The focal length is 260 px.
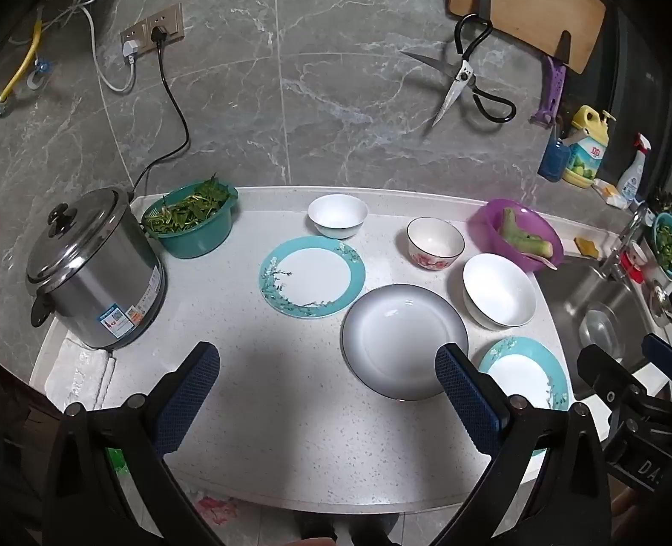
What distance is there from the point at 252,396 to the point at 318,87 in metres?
0.532

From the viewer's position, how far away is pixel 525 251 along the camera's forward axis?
0.483 meters

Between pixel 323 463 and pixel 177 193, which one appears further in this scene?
pixel 177 193

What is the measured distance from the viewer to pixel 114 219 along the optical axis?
27.9 centimetres

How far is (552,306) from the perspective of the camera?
538 millimetres

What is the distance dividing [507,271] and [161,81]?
2.690 feet

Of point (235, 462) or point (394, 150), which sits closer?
point (235, 462)

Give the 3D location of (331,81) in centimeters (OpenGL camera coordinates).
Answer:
(-0.4, 35.0, -39.3)

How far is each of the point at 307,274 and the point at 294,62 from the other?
1.321ft

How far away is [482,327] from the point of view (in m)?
0.411

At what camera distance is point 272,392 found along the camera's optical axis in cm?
33.8

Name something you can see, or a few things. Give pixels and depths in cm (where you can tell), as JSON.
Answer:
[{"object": "grey plate", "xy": [403, 340], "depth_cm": 39.4}, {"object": "steel cooker", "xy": [94, 269]}, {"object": "white counter", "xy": [258, 402], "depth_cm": 32.7}]

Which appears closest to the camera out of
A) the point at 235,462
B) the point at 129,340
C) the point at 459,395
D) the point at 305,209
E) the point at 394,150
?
the point at 459,395

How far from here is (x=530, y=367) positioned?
351mm

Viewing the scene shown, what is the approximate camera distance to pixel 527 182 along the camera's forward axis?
0.505 meters

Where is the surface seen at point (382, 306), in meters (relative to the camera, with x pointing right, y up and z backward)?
(0.078, -0.056, -0.435)

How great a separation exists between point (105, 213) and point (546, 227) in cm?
89.9

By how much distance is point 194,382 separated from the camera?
0.077 meters
